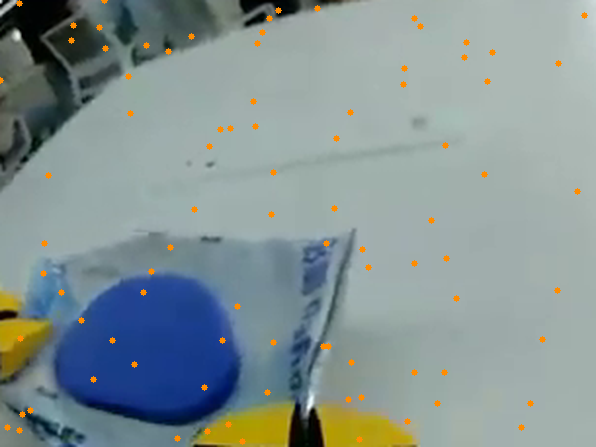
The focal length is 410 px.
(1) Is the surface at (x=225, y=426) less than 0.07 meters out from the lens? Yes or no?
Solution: No.
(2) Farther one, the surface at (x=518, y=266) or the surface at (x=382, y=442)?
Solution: The surface at (x=518, y=266).
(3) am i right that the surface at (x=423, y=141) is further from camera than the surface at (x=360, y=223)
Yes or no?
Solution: Yes.
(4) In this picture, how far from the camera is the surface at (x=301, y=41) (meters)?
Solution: Roughly 0.631 meters.
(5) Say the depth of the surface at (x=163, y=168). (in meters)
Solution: Roughly 0.423 meters.
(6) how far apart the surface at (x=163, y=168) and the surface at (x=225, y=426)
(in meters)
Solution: Roughly 0.370 meters.
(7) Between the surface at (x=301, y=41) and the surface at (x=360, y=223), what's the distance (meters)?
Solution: Roughly 0.473 meters.
